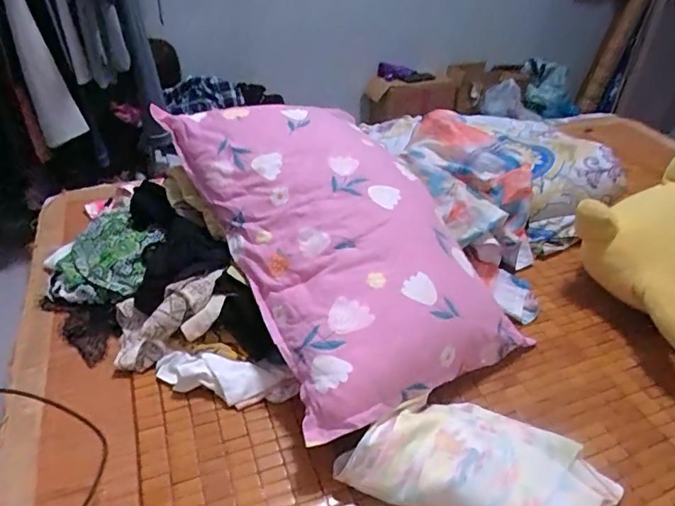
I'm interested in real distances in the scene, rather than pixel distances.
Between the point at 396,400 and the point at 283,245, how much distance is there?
273 mm

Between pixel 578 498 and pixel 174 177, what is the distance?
2.571 feet

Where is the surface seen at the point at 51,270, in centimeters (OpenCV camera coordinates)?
(-53.8, 3.3, 92.9)

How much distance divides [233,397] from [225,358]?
61 mm

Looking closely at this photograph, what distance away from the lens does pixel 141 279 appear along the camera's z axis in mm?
849

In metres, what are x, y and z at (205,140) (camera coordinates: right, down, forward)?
(-0.228, -0.194, 0.851)

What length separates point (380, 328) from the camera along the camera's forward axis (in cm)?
66.2

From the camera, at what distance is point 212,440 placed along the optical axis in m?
0.67

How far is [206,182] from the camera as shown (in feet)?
2.72

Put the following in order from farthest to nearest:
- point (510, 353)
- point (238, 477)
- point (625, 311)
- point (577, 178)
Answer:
point (577, 178) → point (625, 311) → point (510, 353) → point (238, 477)

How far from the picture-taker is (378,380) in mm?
626

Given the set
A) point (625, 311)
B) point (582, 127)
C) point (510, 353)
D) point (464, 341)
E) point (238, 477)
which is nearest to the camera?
point (238, 477)

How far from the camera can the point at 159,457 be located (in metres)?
0.65

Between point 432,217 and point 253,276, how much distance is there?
31.4 cm

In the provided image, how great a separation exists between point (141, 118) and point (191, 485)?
1.39 metres

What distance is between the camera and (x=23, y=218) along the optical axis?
63.97 inches

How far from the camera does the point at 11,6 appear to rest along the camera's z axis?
1.25 meters

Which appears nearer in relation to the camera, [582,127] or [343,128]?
[343,128]

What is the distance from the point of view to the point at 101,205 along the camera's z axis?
1096mm

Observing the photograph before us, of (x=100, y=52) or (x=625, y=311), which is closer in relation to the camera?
(x=625, y=311)

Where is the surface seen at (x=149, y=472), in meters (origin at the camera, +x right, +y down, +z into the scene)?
(-0.240, 0.281, 0.633)

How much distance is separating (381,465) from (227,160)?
1.732 ft

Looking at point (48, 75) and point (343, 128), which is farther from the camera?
point (48, 75)
